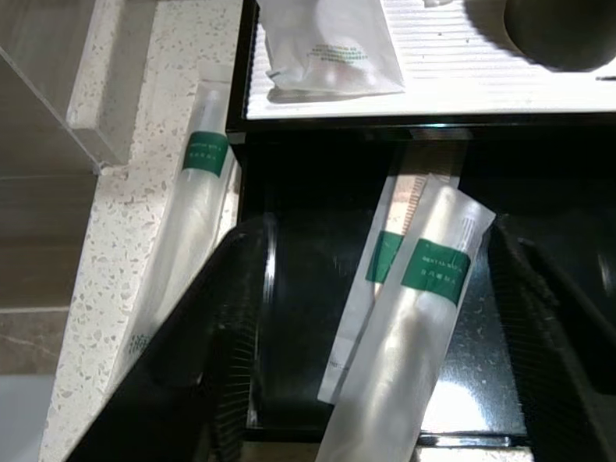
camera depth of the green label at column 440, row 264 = 0.24 m
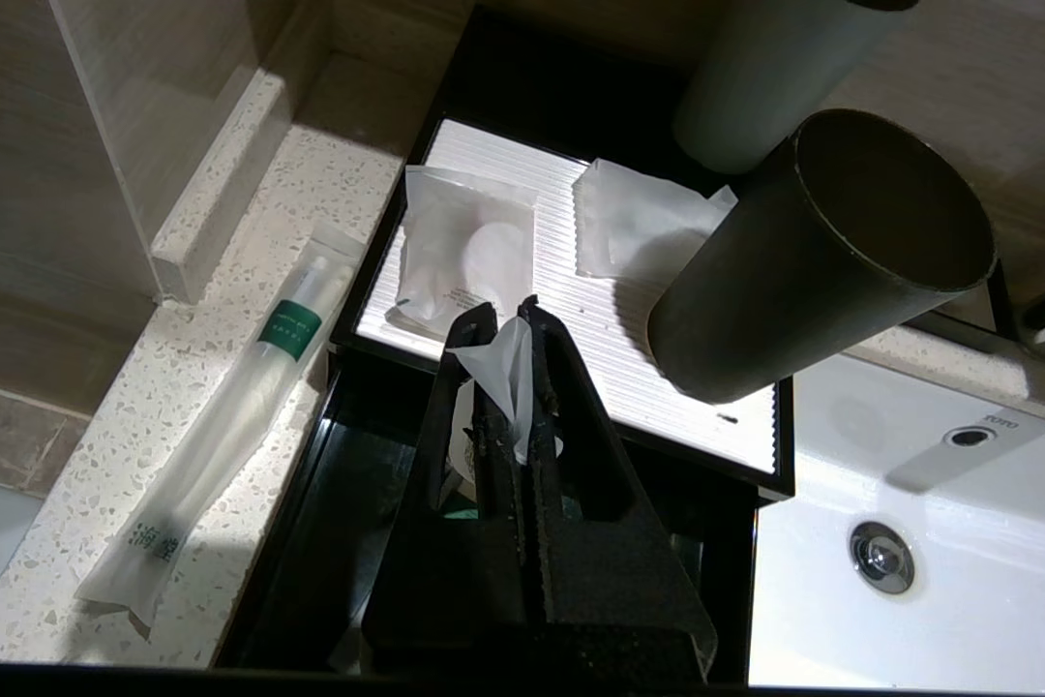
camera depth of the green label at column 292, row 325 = 0.32 m
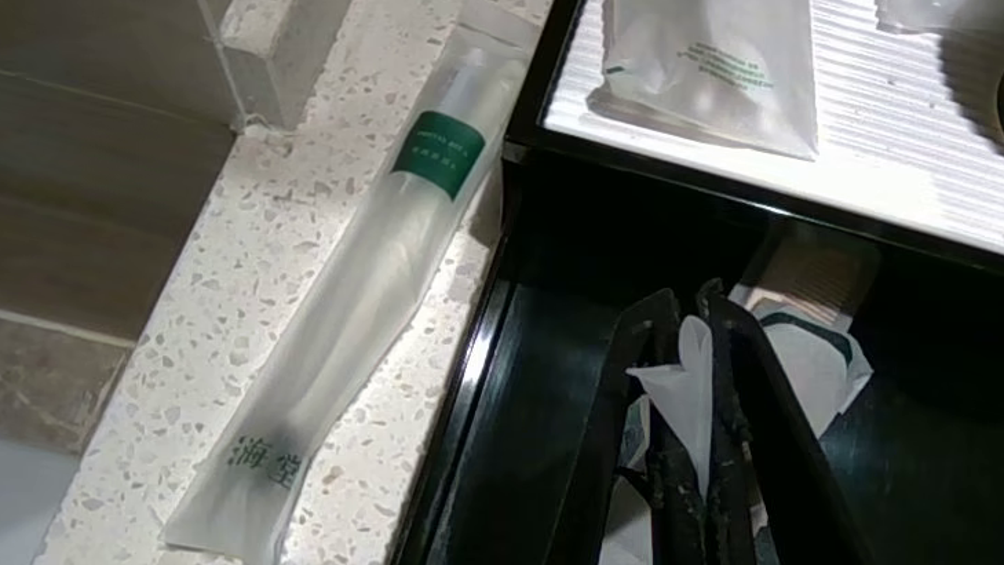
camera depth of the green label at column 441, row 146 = 0.30 m
